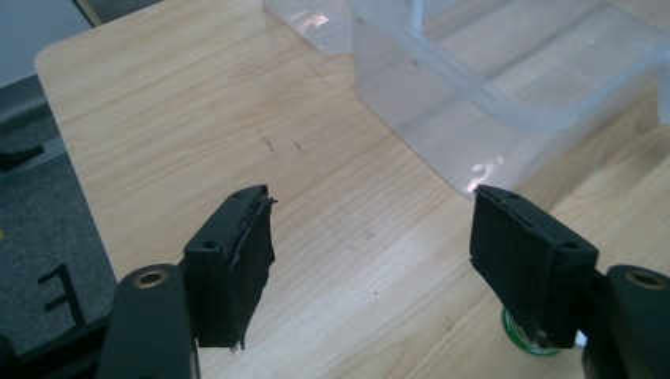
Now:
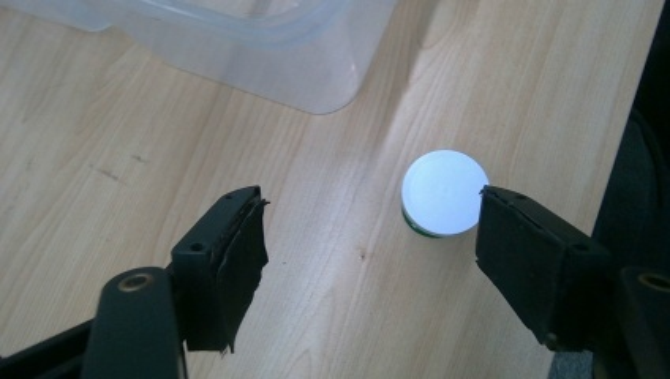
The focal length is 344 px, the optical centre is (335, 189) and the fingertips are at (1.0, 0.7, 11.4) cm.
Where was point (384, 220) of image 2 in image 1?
[482, 309]
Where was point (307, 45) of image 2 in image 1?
[513, 128]
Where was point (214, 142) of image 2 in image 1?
[365, 168]
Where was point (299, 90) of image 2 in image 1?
[456, 168]
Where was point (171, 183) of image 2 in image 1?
[313, 177]
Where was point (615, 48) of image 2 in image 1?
out of view
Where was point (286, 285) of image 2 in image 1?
[366, 312]
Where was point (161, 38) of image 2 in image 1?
[373, 75]
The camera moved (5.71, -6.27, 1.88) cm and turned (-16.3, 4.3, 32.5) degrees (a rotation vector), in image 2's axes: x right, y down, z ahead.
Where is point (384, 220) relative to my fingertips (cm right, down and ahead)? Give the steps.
In image 1: (482, 309)
Lens distortion: small
Without the rotation = (482, 309) rotated by (16.3, -4.3, -32.5) degrees = (463, 126)
Parallax in y = 126 - 220 = -94 px
Pixels from centre = 126 - 189 = -63 px
Depth = (focal length * move down - pixels from centre * move ahead) / parallax = (344 * (-6.27) - (-63) * 1.88) / (-94) = (-2156.88 - (-118.44)) / (-94) = -2038.44 / (-94) = 21.7 cm
Right of the camera = (x - centre x) * depth / focal length = (384 - 335) * 21.7 / 344 = 3.1 cm
Down from the camera = (y - centre y) * depth / focal length = (220 - 189) * 21.7 / 344 = 2.0 cm
Offset = (right, down, depth) - fingertips = (3.1, 2.0, 21.7) - (1.0, 0.7, 11.4) = (2.1, 1.3, 10.3) cm
Between the fingers? no
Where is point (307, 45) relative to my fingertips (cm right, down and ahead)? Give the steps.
In image 1: (513, 128)
Lens distortion: small
Without the rotation = (513, 128) rotated by (16.3, -4.3, -32.5) degrees = (409, -65)
Parallax in y = -65 - 45 = -110 px
Pixels from centre = -65 - 189 = -254 px
Depth = (focal length * move down - pixels from centre * move ahead) / parallax = (344 * (-6.27) - (-254) * 1.88) / (-110) = (-2156.88 - (-477.52)) / (-110) = -1679.36 / (-110) = 15.3 cm
Right of the camera = (x - centre x) * depth / focal length = (307 - 335) * 15.3 / 344 = -1.2 cm
Down from the camera = (y - centre y) * depth / focal length = (45 - 189) * 15.3 / 344 = -6.4 cm
Offset = (right, down, depth) - fingertips = (-1.2, -6.4, 15.3) - (1.0, 0.7, 11.4) = (-2.2, -7.1, 3.9) cm
Between the fingers? no
